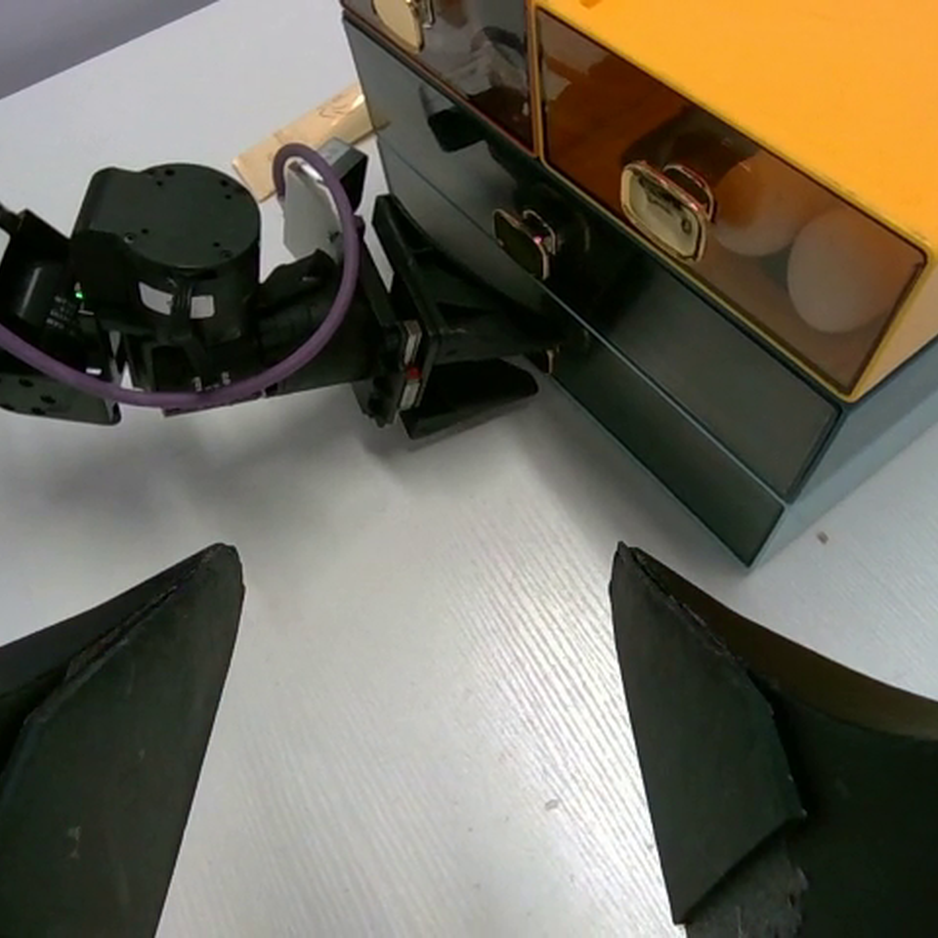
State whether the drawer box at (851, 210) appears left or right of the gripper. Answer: right
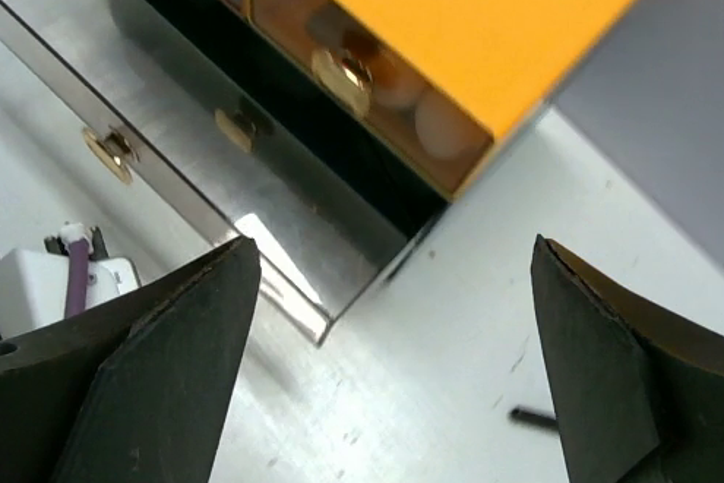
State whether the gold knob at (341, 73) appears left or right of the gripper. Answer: left
